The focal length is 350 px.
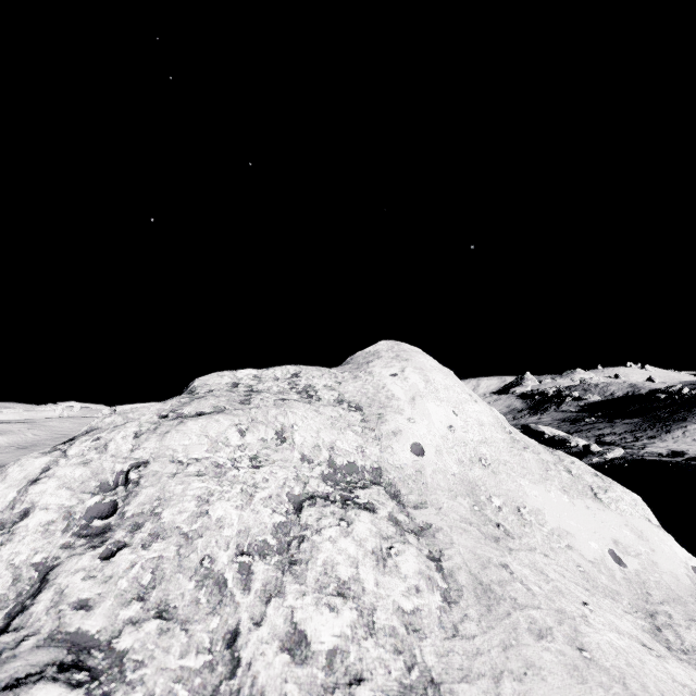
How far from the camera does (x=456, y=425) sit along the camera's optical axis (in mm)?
1802

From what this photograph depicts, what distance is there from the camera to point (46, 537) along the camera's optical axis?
38.4 inches

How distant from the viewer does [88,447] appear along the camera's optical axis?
126 centimetres

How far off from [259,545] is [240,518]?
0.09m

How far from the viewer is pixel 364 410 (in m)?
1.79

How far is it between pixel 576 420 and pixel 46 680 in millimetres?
45123

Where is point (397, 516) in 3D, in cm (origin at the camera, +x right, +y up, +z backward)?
(18, -59, -123)

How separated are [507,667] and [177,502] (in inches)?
36.5

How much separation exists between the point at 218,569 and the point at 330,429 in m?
0.70

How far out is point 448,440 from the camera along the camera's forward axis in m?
1.70

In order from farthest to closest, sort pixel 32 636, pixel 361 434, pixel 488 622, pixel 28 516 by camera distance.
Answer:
pixel 361 434, pixel 28 516, pixel 488 622, pixel 32 636

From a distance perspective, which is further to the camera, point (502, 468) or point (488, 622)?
point (502, 468)

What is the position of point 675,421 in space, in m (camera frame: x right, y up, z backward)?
(24.70, -5.53, -26.22)

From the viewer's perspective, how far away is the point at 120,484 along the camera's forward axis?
1.13 meters

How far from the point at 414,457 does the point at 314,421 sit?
484 mm

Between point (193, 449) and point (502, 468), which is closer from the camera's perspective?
point (193, 449)

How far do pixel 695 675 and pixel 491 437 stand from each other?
1051 millimetres

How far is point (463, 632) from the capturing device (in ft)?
2.81

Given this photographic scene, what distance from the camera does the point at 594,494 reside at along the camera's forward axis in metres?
1.79

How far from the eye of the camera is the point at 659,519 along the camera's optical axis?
13.4 feet

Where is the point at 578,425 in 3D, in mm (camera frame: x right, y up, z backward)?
(22224, -7513, -33625)

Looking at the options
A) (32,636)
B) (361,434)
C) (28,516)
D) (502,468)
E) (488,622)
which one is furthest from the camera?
(502,468)

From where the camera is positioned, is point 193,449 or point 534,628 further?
point 193,449
